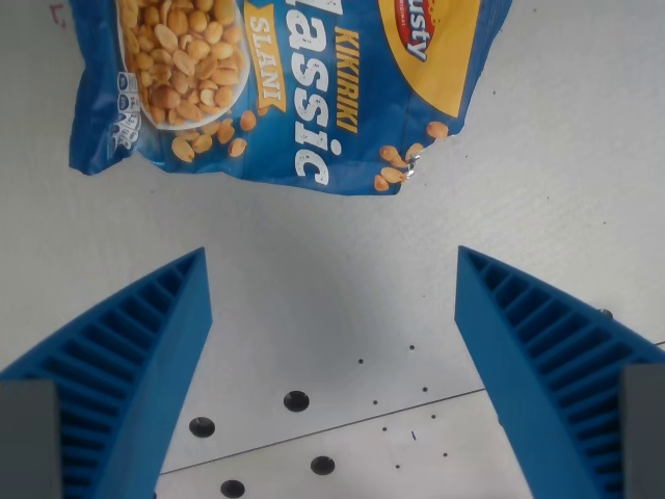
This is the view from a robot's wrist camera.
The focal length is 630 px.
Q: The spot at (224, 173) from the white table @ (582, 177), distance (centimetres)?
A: 21.0 cm
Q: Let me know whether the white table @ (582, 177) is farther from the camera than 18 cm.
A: yes
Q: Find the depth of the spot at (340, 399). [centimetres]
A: 43.8 cm
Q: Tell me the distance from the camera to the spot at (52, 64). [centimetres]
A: 34.4 cm
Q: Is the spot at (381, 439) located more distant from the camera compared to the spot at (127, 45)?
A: yes
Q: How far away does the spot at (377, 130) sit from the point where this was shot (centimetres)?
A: 33.0 cm
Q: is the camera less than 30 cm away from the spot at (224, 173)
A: no
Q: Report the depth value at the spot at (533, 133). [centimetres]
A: 36.3 cm
